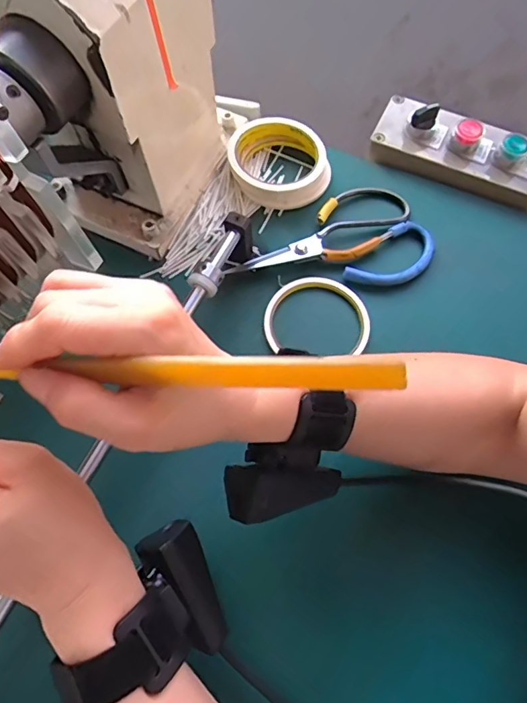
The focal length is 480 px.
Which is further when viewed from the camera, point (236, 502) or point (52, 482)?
point (236, 502)

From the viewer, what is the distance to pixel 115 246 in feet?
1.469

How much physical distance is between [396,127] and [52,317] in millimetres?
426

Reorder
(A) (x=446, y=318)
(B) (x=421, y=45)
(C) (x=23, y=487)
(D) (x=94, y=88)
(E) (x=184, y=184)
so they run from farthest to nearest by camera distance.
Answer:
(B) (x=421, y=45) → (A) (x=446, y=318) → (E) (x=184, y=184) → (D) (x=94, y=88) → (C) (x=23, y=487)

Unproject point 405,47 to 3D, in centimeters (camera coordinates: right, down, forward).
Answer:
(28.7, -61.7, 93.5)

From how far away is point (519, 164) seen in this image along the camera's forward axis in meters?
0.459

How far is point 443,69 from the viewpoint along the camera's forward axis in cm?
90.2

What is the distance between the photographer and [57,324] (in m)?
0.186

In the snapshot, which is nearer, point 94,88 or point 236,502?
point 236,502

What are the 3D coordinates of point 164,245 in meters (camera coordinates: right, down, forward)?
(-0.089, -0.097, 0.433)

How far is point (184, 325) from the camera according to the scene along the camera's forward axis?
210 mm

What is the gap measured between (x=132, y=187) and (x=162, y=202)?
0.028 metres

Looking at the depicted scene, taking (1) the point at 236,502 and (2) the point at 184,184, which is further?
(2) the point at 184,184

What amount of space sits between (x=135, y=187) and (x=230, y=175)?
9.7cm

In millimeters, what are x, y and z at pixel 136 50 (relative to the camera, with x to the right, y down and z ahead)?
(-84, -200, 311)

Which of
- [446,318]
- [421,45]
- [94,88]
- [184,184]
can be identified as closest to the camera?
[94,88]

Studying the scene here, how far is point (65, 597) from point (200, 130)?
0.384m

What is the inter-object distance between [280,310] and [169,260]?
4.36 inches

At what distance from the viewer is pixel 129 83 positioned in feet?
1.034

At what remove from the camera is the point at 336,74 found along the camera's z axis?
3.931 ft

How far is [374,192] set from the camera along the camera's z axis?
0.468 m

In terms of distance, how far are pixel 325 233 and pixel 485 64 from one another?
0.688m

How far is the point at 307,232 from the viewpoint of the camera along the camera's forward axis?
1.492 ft
